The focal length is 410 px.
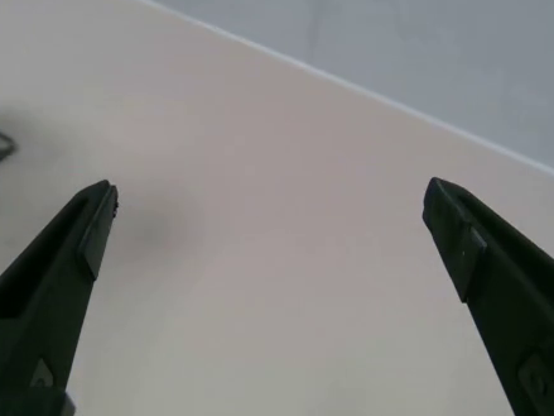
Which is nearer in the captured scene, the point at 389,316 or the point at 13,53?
the point at 389,316

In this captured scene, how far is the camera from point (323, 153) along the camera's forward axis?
46.0cm

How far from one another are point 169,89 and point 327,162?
0.705ft

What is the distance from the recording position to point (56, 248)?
0.091 meters

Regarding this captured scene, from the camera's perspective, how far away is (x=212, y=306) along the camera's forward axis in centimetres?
35.5

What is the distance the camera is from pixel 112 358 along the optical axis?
32.1 cm

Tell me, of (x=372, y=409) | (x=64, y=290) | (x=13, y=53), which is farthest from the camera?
(x=13, y=53)

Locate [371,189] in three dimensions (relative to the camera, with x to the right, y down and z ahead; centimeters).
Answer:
(9.8, -1.9, 44.0)

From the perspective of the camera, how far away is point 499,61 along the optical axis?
1.617 feet

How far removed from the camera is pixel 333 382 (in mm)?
334

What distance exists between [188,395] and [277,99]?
1.117 feet

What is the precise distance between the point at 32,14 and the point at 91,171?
319mm

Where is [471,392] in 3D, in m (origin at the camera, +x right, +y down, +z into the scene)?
(0.155, 0.148, 0.343)

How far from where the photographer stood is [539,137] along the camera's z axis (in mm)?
521

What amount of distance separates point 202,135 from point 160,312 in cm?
20.5

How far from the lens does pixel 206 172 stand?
431 mm

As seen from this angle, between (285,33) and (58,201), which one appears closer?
(58,201)

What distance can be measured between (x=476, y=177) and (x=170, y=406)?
384mm

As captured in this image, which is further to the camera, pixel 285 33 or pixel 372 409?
pixel 285 33

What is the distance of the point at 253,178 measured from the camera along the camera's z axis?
0.433m

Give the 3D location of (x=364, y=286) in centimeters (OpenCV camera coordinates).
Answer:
(7.8, 7.2, 38.1)

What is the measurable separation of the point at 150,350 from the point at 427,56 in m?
0.469

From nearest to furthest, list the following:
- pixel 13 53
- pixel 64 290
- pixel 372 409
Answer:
pixel 64 290 → pixel 372 409 → pixel 13 53
